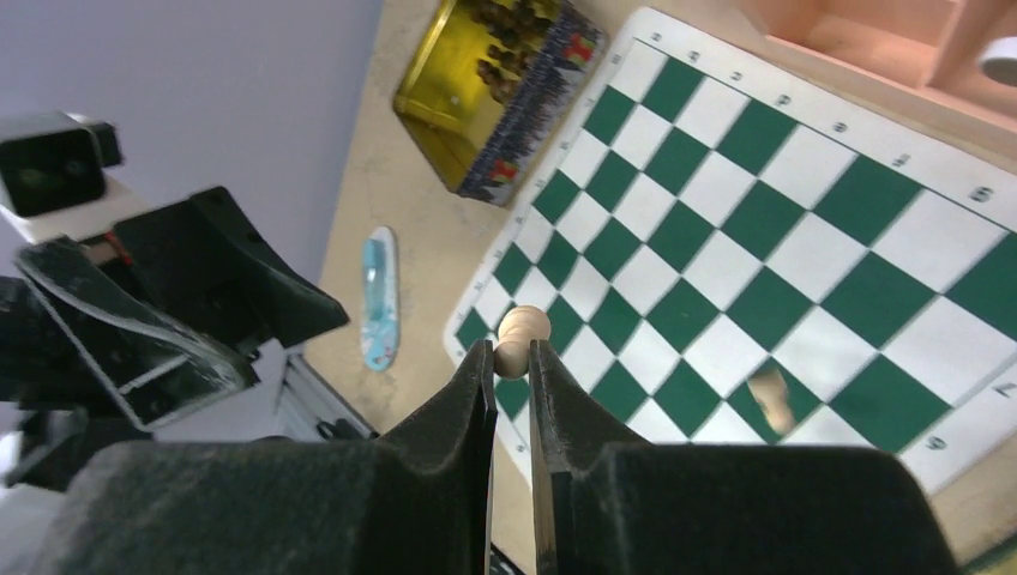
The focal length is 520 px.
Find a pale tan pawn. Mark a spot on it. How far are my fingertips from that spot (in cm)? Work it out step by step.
Where the fingertips would meet: pixel (512, 349), depth ≈ 15.0 cm
Pale tan pawn: pixel (768, 386), depth ≈ 29.0 cm
Ahead = object depth - fingertip depth = 29.0 - 15.0 = 14.0 cm
Right of the fingertips ≈ 14.1 cm
Down from the fingertips ≈ 3.5 cm
Total distance = √(ahead² + right² + down²) = √(14.0² + 14.1² + 3.5²) = 20.2 cm
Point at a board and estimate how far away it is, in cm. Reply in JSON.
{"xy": [746, 232], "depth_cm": 30.8}
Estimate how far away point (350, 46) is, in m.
0.70
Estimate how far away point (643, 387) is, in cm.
34.8
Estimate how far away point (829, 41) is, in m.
0.28
